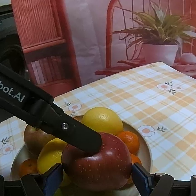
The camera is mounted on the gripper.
Question: Nearer to camera: the spot at (95,182), or the spot at (138,48)?
Answer: Weighing the spot at (95,182) against the spot at (138,48) for camera distance, the nearer is the spot at (95,182).

Question: Nearer to camera: the spot at (10,82), or the red apple located at (97,167)?
Answer: Weighing the spot at (10,82) against the red apple located at (97,167) for camera distance, the nearer is the spot at (10,82).

Question: Nearer to camera: the spot at (75,191), or the spot at (187,101)?
Answer: Weighing the spot at (75,191) against the spot at (187,101) for camera distance, the nearer is the spot at (75,191).

Question: Nearer to camera: the spot at (128,165), or the spot at (107,65)?
Answer: Weighing the spot at (128,165) against the spot at (107,65) for camera distance, the nearer is the spot at (128,165).

Question: how far away is the spot at (75,191) from the red apple located at (97,167)
(in cm)
Answer: The straight-line distance between the red apple located at (97,167) and the spot at (75,191) is 10.5 cm.

Question: Please compute the straight-line distance between the spot at (138,48) and the spot at (10,82). (in cm)
Answer: The distance of the spot at (138,48) from the spot at (10,82) is about 58.3 cm.

